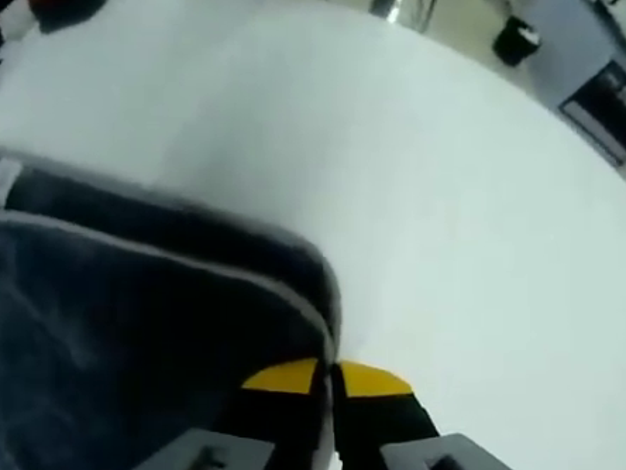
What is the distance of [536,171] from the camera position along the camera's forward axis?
191mm

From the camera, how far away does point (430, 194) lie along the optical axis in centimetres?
16.8

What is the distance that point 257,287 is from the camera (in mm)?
123

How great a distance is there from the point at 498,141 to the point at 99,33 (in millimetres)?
354

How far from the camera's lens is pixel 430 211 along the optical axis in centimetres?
16.5

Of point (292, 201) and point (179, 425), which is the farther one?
point (292, 201)

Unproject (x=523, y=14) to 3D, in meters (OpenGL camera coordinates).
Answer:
(1.546, 1.611, -1.322)

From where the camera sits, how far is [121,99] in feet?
0.512

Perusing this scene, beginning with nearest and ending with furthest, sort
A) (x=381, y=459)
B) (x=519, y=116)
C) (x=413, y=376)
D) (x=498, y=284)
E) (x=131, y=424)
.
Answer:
(x=381, y=459)
(x=131, y=424)
(x=413, y=376)
(x=498, y=284)
(x=519, y=116)

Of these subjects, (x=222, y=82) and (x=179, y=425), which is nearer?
(x=179, y=425)

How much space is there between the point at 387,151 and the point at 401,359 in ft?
0.388

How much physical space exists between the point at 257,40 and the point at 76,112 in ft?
0.469

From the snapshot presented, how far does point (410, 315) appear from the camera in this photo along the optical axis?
148mm

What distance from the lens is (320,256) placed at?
0.149m

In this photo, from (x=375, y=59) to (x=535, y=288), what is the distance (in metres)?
0.202

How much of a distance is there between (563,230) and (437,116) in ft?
0.467

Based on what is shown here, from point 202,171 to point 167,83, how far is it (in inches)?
3.00

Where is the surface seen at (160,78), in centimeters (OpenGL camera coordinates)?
(-10.5, 10.5, -16.4)

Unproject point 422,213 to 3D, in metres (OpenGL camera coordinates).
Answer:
(0.063, 0.012, -0.164)

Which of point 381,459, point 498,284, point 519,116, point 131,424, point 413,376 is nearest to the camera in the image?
point 381,459

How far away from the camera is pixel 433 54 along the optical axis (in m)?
0.205

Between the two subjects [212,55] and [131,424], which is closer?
[131,424]

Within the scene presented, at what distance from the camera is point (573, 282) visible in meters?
0.171
